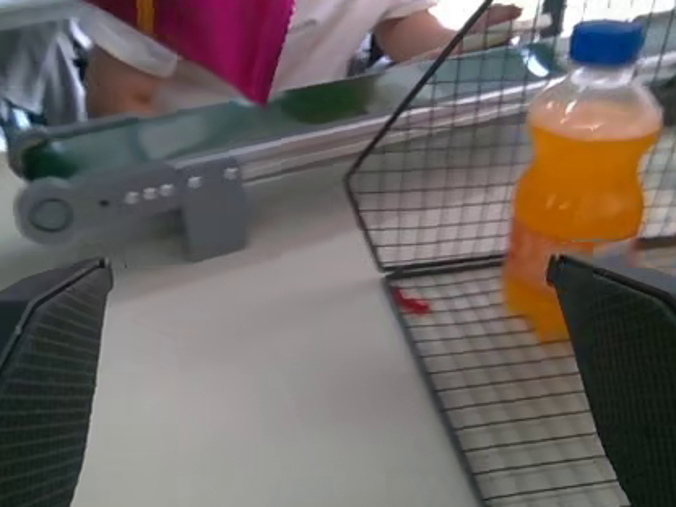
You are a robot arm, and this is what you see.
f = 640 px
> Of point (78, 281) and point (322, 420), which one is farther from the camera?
point (322, 420)
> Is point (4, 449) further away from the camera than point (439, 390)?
no
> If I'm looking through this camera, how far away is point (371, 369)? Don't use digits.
thirty-four centimetres
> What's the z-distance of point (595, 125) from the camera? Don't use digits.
twenty-nine centimetres
